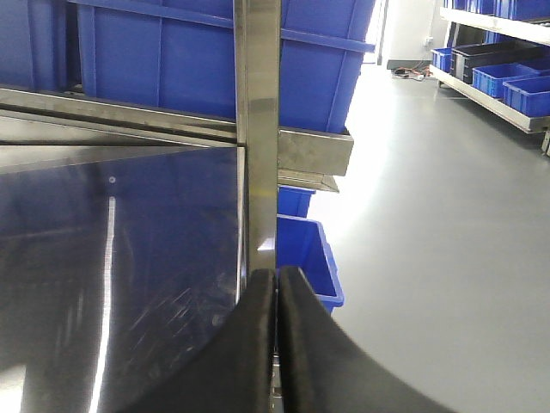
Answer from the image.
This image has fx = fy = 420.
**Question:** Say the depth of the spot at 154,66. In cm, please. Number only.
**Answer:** 68.4

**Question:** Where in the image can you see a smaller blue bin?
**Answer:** 311,259

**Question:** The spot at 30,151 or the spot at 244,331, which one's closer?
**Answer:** spot at 244,331

